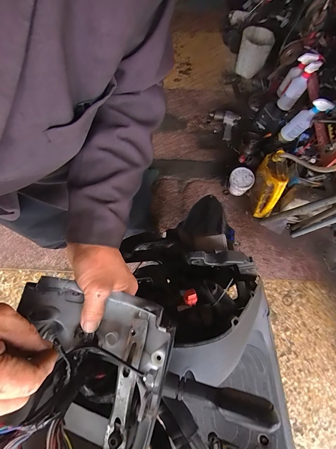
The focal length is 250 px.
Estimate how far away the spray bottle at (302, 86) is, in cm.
111.3
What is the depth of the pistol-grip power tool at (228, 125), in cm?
143.5
